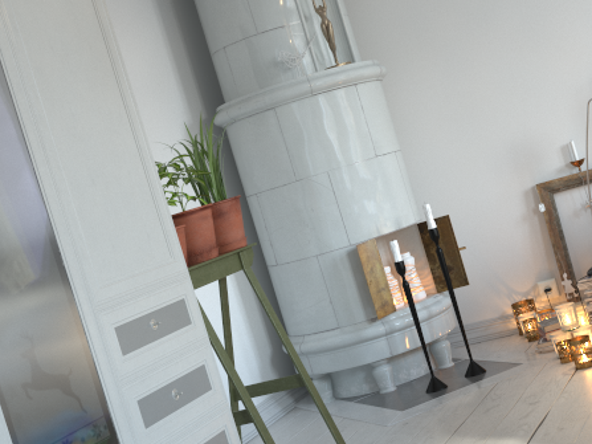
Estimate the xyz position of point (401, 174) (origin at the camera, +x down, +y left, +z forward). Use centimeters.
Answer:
(-20, -45, 498)

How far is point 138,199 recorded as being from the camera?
3168 millimetres

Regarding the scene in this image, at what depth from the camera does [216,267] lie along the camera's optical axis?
394cm

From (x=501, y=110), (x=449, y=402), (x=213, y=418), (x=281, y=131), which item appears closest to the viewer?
(x=213, y=418)

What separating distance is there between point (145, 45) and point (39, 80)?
6.71 feet

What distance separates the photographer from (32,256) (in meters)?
3.51

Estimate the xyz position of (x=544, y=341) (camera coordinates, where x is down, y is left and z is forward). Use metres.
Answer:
(0.48, -1.01, 4.71)

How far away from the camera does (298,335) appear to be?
4.98m

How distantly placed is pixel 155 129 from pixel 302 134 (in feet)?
1.97

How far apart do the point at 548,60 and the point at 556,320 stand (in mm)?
1152

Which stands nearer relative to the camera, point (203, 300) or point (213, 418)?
point (213, 418)

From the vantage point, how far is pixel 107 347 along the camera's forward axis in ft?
9.40

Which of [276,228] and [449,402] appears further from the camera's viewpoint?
[276,228]

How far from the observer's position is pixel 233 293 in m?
5.05

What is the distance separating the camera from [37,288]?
3.54 m

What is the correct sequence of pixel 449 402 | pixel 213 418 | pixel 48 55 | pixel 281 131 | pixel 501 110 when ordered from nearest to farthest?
pixel 48 55 → pixel 213 418 → pixel 449 402 → pixel 281 131 → pixel 501 110

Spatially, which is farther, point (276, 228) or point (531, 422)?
point (276, 228)

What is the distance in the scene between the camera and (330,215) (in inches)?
189

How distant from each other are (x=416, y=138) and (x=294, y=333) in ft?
3.58

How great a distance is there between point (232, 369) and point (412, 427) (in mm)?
767

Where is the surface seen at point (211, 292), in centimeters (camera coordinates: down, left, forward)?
(29, 35, 488)

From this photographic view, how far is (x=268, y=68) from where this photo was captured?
4.84 meters

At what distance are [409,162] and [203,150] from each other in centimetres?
156
